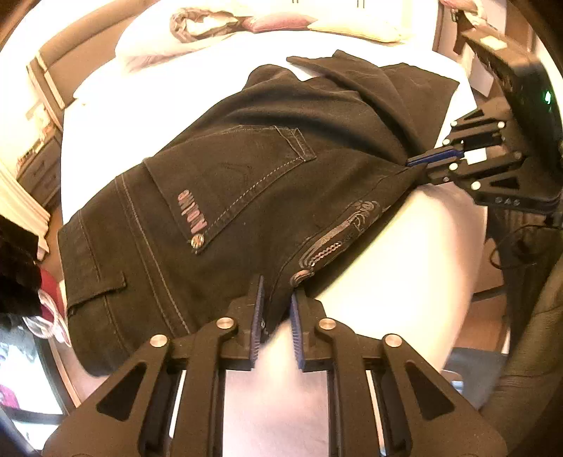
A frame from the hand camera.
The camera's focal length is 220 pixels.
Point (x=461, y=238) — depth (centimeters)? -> Around 14.5 cm
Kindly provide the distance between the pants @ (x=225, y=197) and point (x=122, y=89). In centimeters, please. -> Around 81.9 cm
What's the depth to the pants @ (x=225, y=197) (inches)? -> Around 5.3 in
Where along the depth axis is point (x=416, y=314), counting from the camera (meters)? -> Around 0.120 m
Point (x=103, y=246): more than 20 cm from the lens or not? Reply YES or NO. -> NO
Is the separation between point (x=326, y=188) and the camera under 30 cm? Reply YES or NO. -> YES
